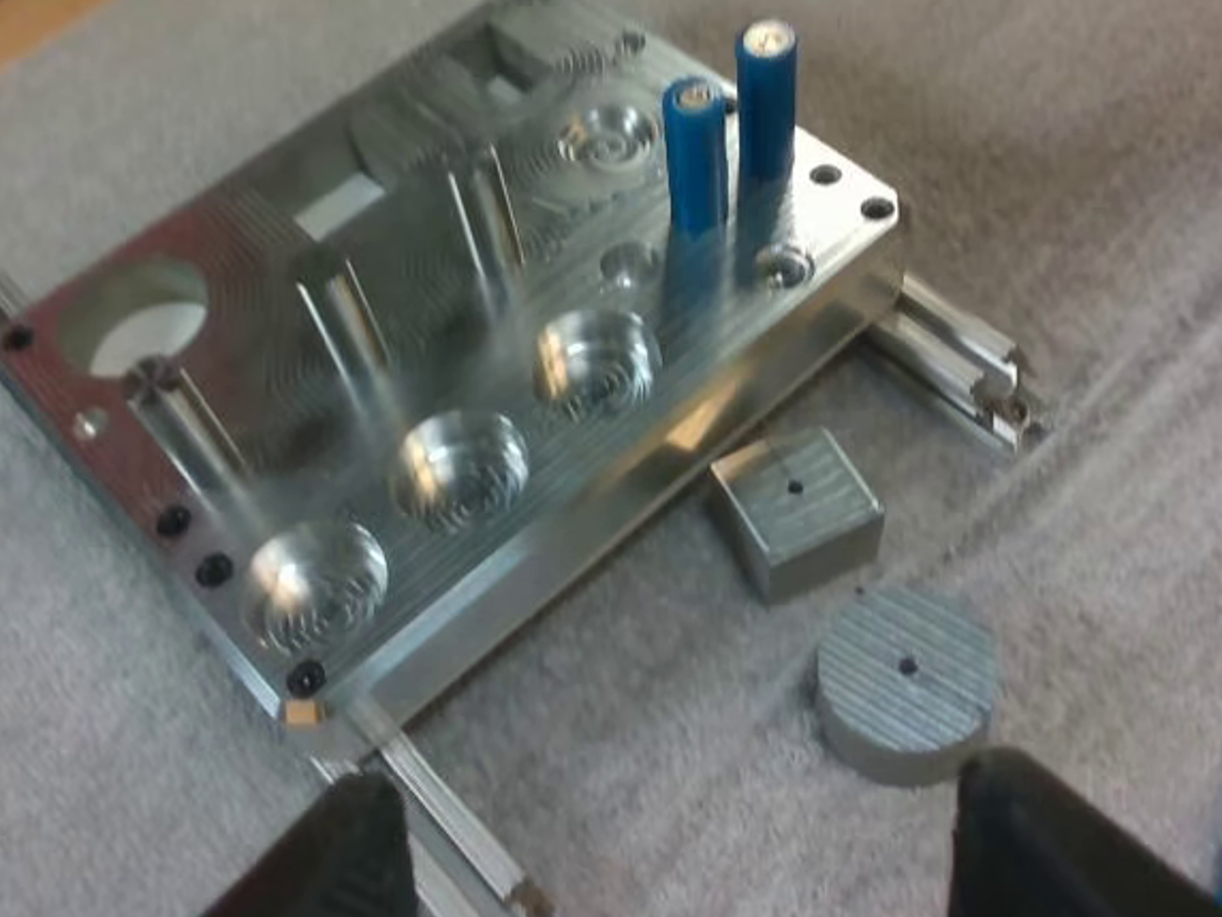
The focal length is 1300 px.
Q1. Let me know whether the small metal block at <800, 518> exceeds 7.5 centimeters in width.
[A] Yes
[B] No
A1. [B] No

